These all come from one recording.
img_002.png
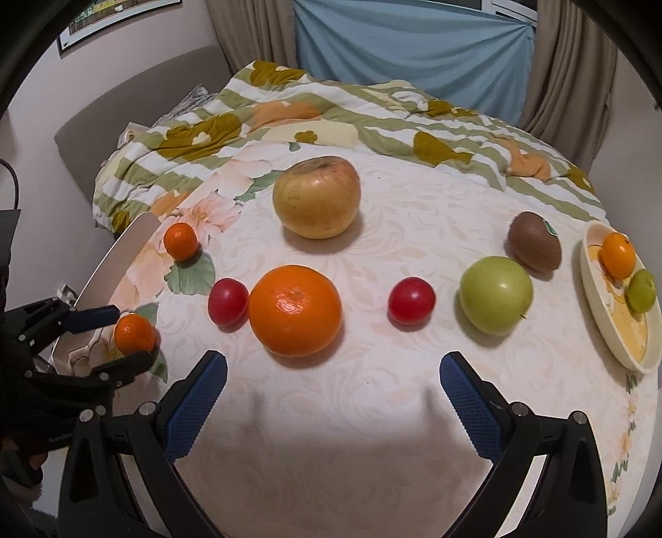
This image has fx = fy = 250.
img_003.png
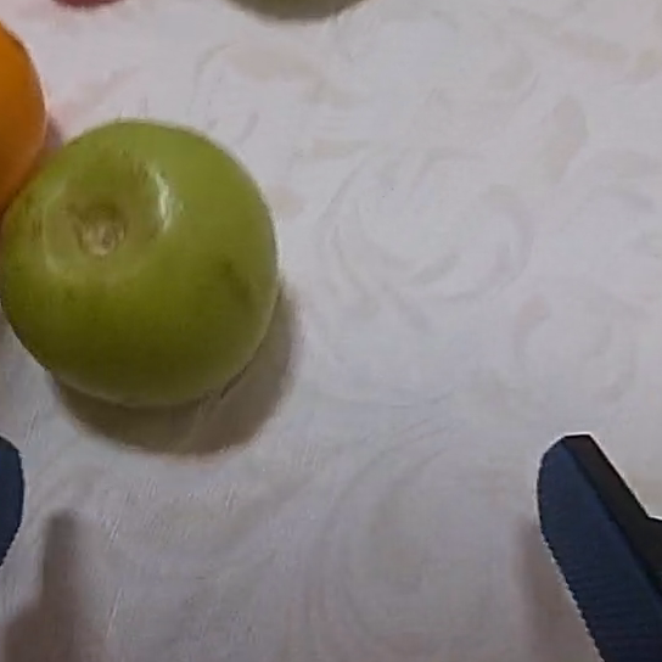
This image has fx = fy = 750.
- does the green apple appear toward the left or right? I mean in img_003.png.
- left
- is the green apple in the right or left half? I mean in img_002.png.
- right
